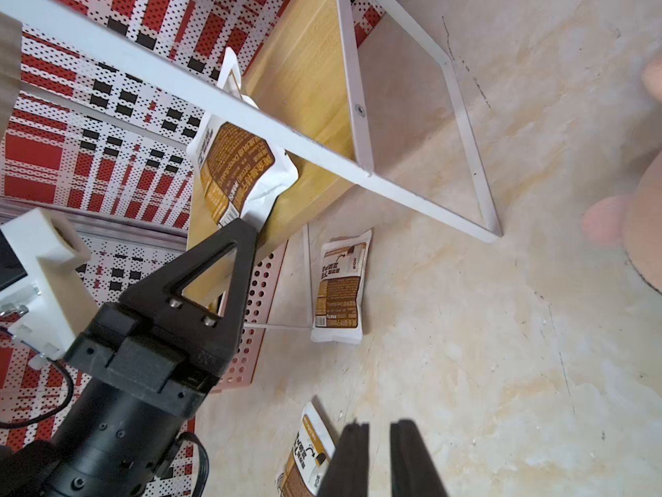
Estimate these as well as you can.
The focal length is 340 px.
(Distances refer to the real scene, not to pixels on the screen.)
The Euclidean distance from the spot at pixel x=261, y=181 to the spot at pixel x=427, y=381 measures twenty-two centimetres.
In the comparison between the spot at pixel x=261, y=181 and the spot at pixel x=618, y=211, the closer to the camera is the spot at pixel x=618, y=211.
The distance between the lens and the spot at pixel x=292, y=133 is sixteen centimetres.
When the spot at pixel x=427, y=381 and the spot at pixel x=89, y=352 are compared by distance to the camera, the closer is the spot at pixel x=89, y=352.
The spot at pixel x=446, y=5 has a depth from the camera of thirty-nine centimetres.
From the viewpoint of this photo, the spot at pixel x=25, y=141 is sixty-seven centimetres away.
